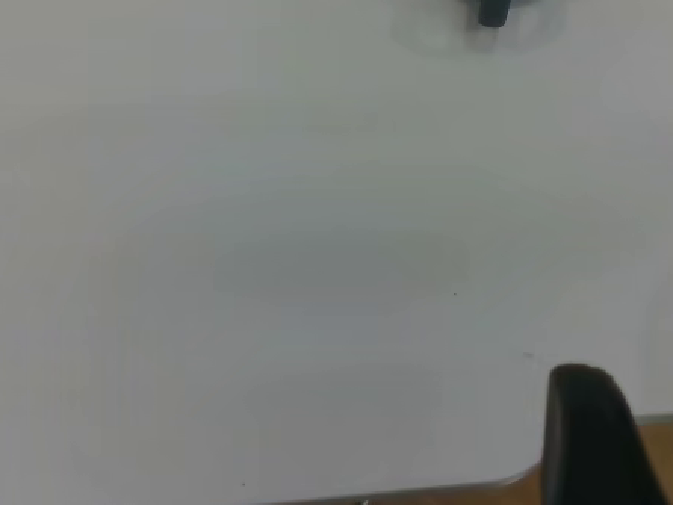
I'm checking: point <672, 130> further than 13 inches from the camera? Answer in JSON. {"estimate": true}
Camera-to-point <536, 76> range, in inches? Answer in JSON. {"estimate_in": 21.1}
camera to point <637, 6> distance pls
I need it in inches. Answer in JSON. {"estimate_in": 21.8}
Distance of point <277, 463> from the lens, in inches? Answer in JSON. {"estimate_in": 17.8}
